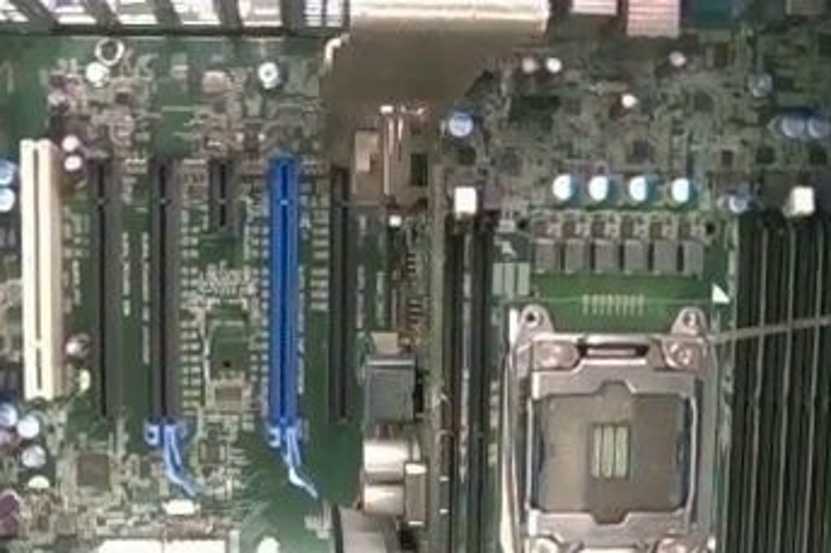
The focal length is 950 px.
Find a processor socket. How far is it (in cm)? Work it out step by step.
Position in the image: (609, 414)
Edges: (503, 449), (711, 449)
Size in pixels = 711 − 503 = 208 px
Actual size ≈ 7.5 cm
Distance from the camera = focal length × actual size / size in pixels = 950 × 7.5 / 208 = 34.3 cm
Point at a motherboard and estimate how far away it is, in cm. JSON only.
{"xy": [228, 324], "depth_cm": 33.0}
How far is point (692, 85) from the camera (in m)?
0.328
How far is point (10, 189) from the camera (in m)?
0.319
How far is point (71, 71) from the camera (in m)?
0.323
